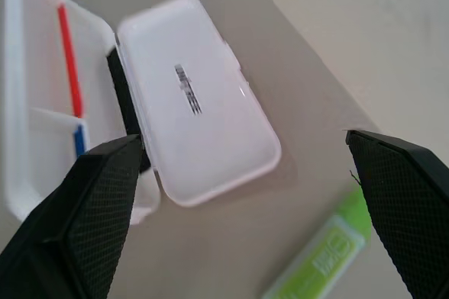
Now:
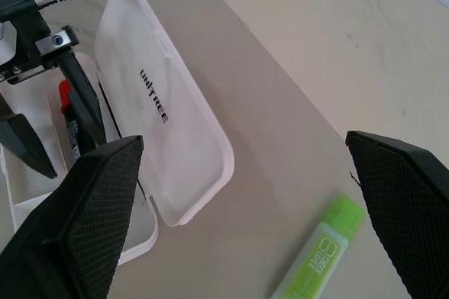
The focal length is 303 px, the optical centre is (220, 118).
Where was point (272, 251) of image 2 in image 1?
[272, 243]
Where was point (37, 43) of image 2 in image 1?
moved
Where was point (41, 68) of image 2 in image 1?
moved
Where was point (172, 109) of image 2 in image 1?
moved
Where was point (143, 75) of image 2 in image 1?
moved
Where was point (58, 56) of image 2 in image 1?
moved
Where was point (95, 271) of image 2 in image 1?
on the gripper
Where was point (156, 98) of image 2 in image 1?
moved
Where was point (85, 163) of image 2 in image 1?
on the gripper
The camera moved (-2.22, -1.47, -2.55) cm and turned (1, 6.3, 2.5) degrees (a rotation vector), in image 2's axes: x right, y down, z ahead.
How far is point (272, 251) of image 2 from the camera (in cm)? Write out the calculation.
Match in image 1: (272, 243)
Lens distortion: small
Corrected for the turn = (272, 243) rotated by (-1, -6.3, -2.5) degrees = (244, 246)
Disparity in x = 244 − 272 = -28 px
Pixels from centre = 244 − 220 = 24 px
Depth = (focal length × move right − pixels from centre × move ahead) ÷ disparity = (303 × (-2.22) − 24 × (-2.55)) ÷ (-28) = (-672.66 − (-61.2)) ÷ (-28) = -611.46 ÷ (-28) = 21.8 cm
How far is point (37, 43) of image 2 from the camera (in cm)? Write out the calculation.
Match in image 1: it moved, so can't triangulate
Depth by eye ≈ 18.9 cm
